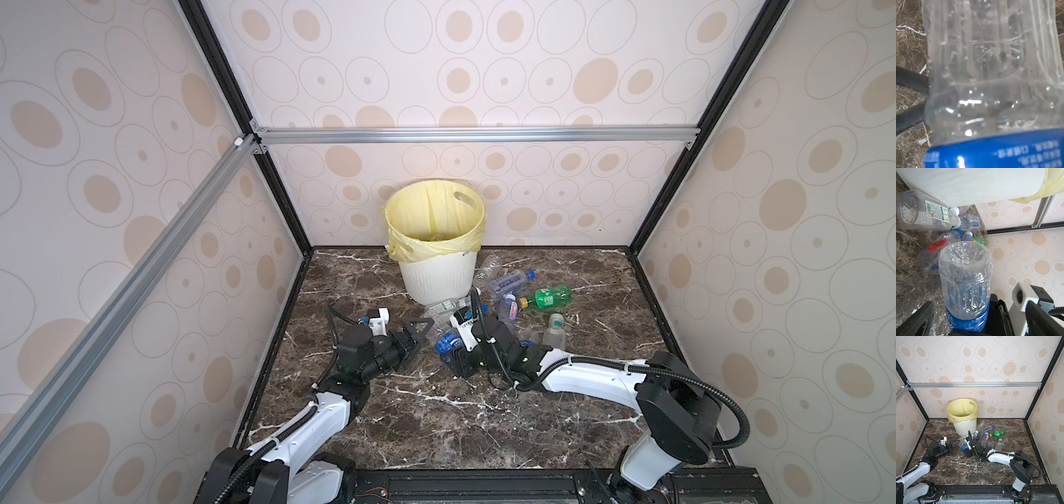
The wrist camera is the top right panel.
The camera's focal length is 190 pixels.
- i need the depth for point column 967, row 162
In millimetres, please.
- ~50 millimetres
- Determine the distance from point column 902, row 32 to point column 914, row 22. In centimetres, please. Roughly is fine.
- ~3 centimetres
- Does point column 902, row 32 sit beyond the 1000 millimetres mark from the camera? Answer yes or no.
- no
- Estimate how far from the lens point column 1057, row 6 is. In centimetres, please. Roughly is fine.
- ~27 centimetres
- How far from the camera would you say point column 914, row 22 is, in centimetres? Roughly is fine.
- ~41 centimetres
